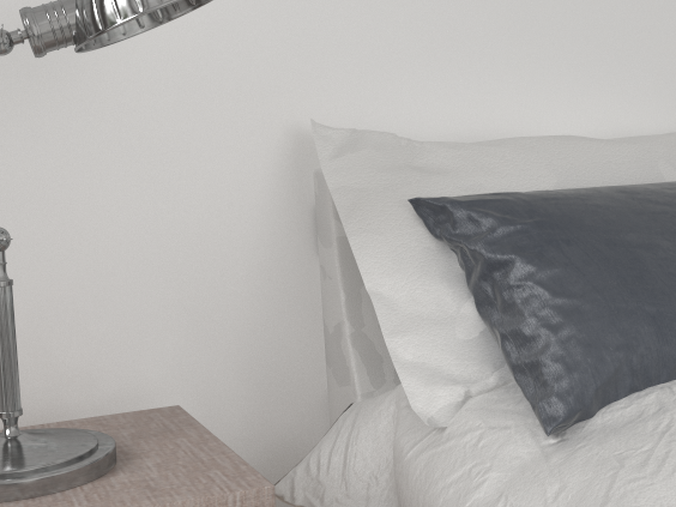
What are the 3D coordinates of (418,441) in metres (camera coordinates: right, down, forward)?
(0.12, 0.28, 1.62)

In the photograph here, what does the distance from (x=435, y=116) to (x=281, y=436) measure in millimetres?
700

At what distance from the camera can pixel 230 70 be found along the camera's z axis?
6.48 feet

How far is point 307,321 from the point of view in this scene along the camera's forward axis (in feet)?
6.75

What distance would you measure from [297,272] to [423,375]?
497mm

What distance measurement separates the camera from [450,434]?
5.15ft

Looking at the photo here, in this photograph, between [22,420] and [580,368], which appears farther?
[22,420]

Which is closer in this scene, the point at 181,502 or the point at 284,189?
the point at 181,502

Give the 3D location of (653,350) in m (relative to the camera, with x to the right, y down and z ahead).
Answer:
(0.44, 0.13, 1.51)

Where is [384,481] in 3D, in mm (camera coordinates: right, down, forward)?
(74, 368, 1748)

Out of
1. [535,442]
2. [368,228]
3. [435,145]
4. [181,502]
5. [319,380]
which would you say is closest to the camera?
[181,502]

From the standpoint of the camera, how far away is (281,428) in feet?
6.72

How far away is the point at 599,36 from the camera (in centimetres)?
227

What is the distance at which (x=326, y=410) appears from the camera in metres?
2.08

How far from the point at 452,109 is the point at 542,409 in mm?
842

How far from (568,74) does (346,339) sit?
77 centimetres

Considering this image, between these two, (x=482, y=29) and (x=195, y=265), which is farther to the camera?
(x=482, y=29)

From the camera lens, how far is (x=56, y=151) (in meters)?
1.86

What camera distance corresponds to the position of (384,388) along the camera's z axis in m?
1.94

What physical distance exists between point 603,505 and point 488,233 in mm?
511

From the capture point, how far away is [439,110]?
214 centimetres

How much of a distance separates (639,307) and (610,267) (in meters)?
0.08

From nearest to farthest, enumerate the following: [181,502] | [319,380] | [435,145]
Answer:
1. [181,502]
2. [435,145]
3. [319,380]
